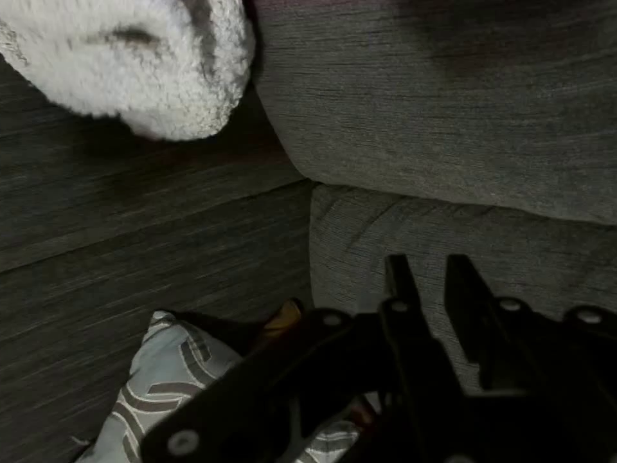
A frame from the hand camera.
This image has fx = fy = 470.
**the spot at (204,431) or the spot at (357,200) nearer to camera
1) the spot at (204,431)
2) the spot at (357,200)**
1

**what's the real distance the spot at (403,193) to the spot at (357,200)
1) 109 millimetres
2) 60 millimetres**
1

**Looking at this photo, what's the depth of the spot at (186,154)?
1) 703 millimetres
2) 456 millimetres
3) 1672 millimetres
4) 1084 millimetres**
1

**Relative to the camera, is the spot at (182,387) nearer than the spot at (601,279)?
1) No
2) Yes**
1

**In this picture, how far from the camera is the spot at (403,193)?
1) 383 millimetres
2) 638 millimetres**
2

**camera to the spot at (15,154) distance pls
1) 608 millimetres
2) 1207 millimetres**
1

